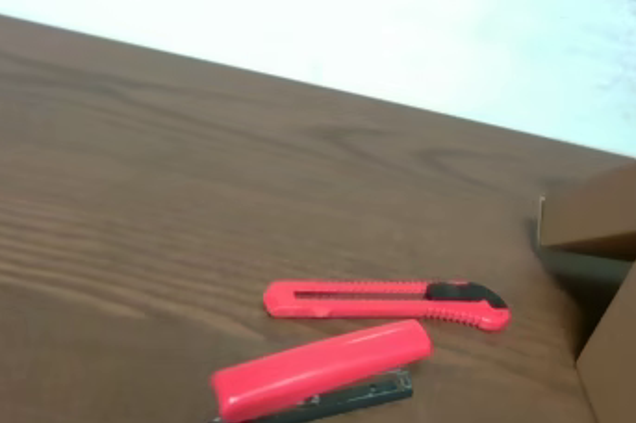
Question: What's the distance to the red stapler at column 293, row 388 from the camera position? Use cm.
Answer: Approximately 26.4 cm.

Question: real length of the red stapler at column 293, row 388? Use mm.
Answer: Approximately 99 mm.

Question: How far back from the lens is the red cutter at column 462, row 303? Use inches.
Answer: Approximately 14.2 in.

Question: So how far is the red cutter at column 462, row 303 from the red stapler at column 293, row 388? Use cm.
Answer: Approximately 13.5 cm.

